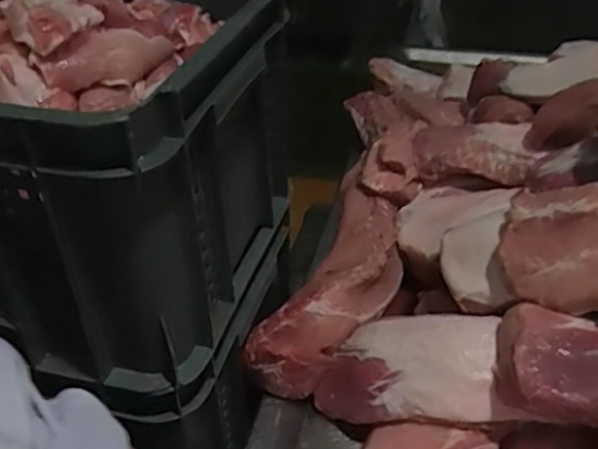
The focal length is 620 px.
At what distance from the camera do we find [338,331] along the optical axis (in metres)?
0.70

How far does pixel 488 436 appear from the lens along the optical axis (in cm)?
60.6

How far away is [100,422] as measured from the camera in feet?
1.25

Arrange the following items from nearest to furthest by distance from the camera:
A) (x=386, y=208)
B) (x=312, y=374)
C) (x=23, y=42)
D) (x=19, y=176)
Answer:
(x=19, y=176), (x=23, y=42), (x=312, y=374), (x=386, y=208)

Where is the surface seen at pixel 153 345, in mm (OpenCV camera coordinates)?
(-119, 99, 508)

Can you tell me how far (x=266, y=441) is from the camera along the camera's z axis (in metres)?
0.64

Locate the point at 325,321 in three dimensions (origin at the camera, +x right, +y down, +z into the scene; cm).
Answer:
(3.0, 11.0, 70.2)

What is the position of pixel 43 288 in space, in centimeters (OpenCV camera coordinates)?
(-20.0, 5.0, 48.7)

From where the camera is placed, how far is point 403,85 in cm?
131.0

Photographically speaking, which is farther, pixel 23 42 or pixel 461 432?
pixel 461 432

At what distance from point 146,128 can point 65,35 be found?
14.0 centimetres

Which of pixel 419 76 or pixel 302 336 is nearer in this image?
pixel 302 336

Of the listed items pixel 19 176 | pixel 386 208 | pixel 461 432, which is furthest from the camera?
pixel 386 208

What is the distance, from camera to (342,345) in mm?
692

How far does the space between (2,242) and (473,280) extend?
462mm

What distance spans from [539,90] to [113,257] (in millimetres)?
728

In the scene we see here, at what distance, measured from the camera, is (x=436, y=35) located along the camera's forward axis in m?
2.20

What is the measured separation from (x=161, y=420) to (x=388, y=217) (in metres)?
0.46

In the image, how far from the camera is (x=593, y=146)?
2.343 feet

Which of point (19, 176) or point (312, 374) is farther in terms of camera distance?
point (312, 374)

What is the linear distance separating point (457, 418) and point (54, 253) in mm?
397

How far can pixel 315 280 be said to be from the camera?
780 millimetres

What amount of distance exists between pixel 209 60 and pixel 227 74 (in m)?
0.07
